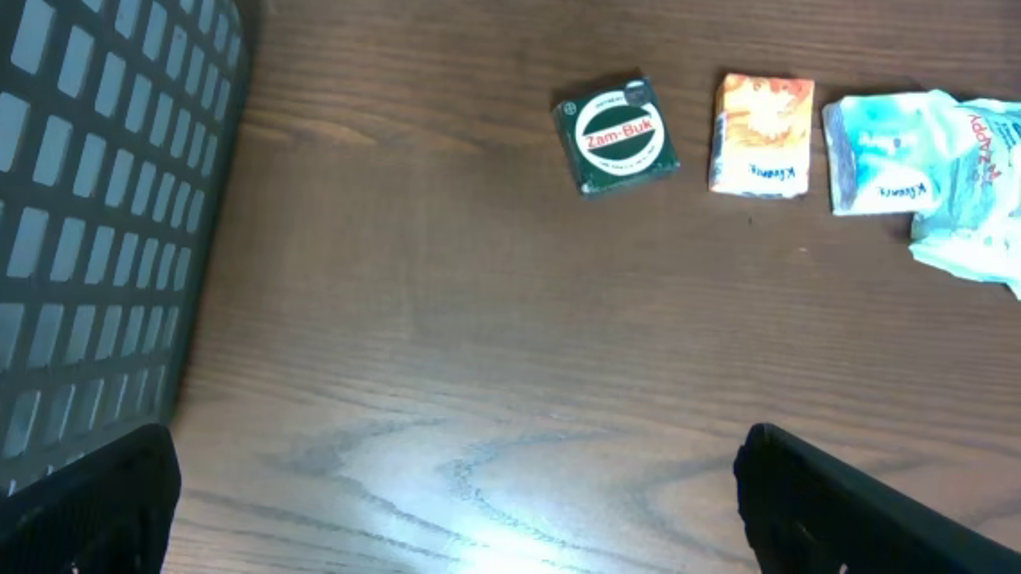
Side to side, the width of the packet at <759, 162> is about 5.6 cm.
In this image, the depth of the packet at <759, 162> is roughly 36.2 cm.
